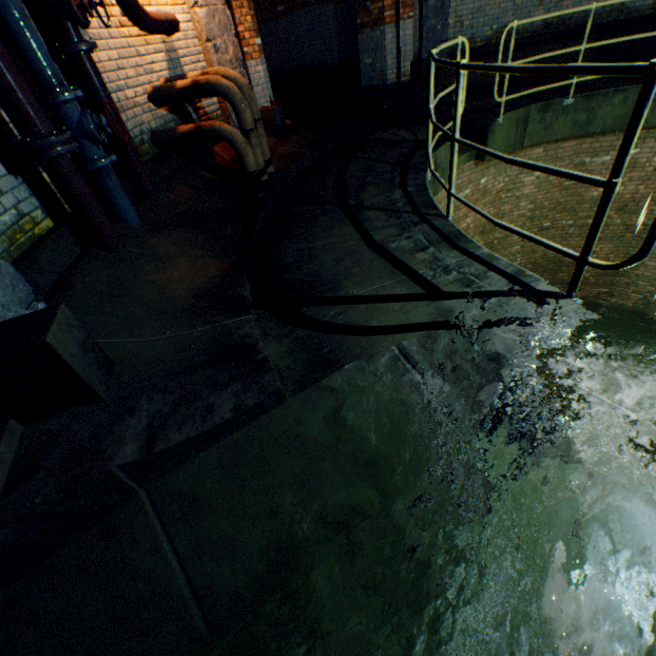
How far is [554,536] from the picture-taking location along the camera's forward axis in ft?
4.75

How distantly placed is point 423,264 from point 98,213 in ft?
9.02

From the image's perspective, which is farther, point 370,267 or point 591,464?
point 370,267

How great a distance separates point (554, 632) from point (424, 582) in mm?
459

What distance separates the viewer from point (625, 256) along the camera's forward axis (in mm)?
8111

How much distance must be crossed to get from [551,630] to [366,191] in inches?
161

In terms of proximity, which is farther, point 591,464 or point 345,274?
point 345,274

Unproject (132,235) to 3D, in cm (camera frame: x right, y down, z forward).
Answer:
(-193, -91, 332)

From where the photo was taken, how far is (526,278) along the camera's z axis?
2432 millimetres

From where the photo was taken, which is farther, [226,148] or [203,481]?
[226,148]

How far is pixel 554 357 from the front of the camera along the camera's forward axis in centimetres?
204

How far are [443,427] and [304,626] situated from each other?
3.46 feet

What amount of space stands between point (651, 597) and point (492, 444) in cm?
76

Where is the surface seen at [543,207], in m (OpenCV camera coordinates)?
(4.93, -2.76, 7.70)

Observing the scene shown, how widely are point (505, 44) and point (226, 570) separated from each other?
11430 mm

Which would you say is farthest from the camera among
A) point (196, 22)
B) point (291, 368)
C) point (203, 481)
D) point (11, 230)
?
point (196, 22)

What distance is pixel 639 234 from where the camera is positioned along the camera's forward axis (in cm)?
770

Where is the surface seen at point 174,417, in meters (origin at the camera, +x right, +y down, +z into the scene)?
(-0.81, 0.47, 1.78)

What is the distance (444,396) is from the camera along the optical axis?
1.89 m

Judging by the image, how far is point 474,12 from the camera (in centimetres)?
781

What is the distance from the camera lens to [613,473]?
1724mm

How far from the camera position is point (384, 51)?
777cm

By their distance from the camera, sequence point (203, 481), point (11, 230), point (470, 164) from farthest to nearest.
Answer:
1. point (470, 164)
2. point (11, 230)
3. point (203, 481)
